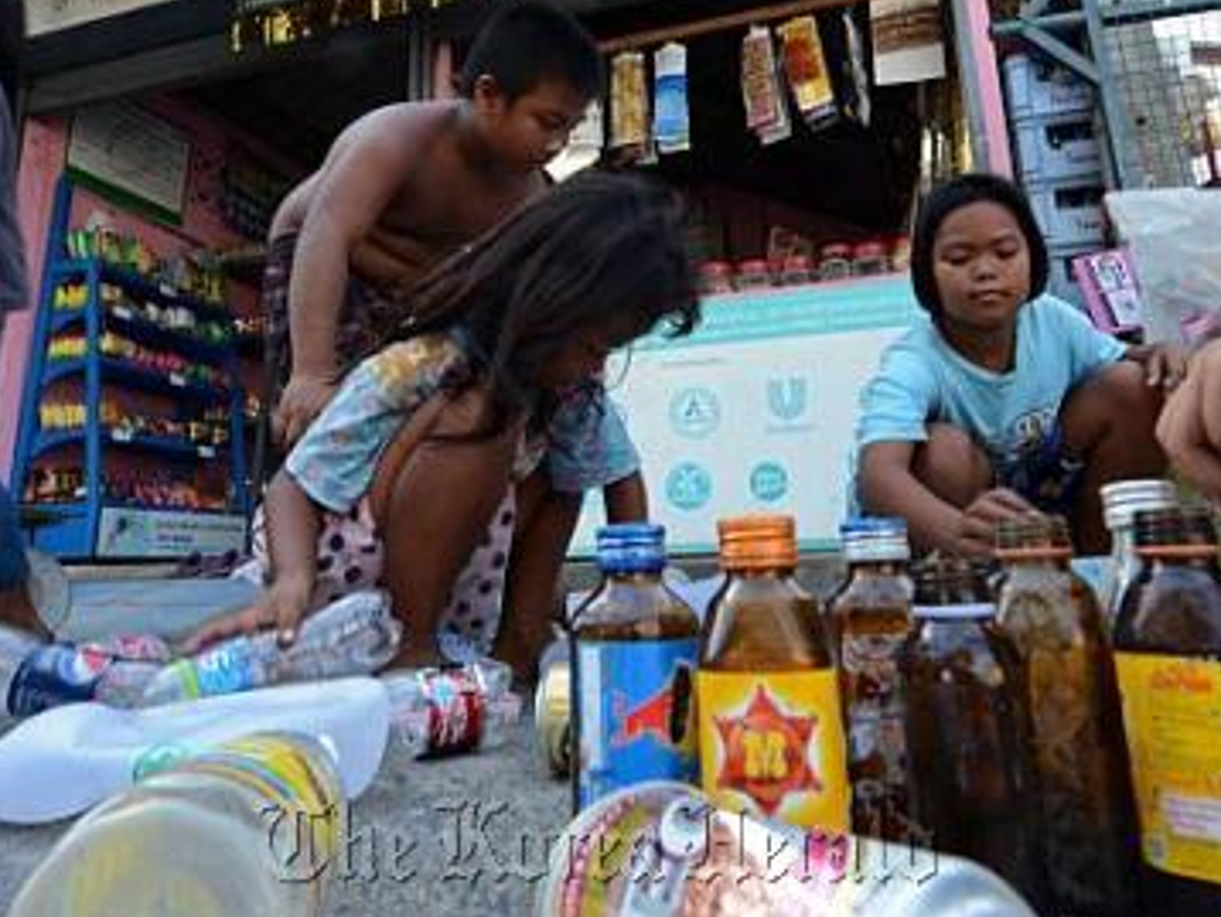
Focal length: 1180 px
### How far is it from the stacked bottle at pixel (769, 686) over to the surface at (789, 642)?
2.0 cm.

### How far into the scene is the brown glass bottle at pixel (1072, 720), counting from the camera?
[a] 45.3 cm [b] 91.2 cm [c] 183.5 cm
a

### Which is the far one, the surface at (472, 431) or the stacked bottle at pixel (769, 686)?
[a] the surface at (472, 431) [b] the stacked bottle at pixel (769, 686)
a

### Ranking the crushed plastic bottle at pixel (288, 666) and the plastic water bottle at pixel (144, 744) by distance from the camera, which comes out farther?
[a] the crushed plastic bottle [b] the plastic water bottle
a

